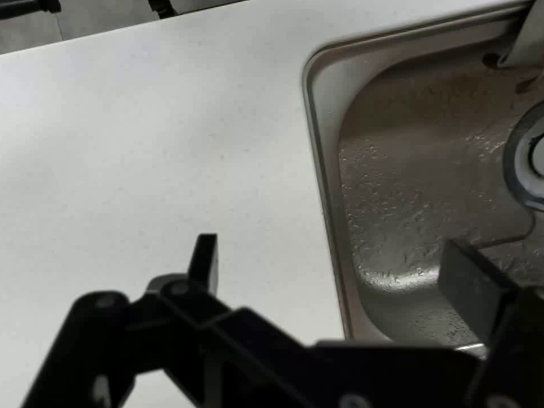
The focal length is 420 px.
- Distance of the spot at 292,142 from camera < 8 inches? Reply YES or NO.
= NO
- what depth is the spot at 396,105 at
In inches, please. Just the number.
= 25.1
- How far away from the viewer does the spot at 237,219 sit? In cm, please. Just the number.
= 46.2
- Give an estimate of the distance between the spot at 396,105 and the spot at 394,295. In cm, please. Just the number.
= 29.8
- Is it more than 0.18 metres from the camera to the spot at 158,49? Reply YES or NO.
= YES
